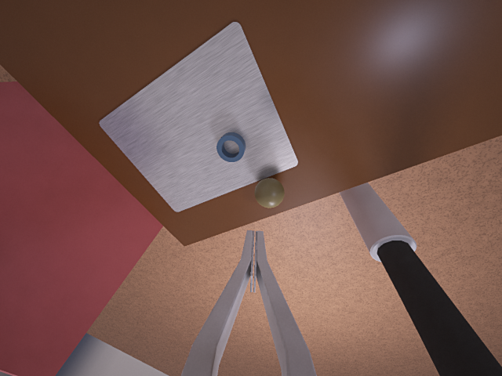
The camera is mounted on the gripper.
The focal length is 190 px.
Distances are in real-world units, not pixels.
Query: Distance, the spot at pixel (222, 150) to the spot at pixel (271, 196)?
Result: 11.8 cm
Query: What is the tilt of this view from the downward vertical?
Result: 33 degrees
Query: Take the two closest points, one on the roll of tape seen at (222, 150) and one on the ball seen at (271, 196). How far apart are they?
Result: 5.5 cm
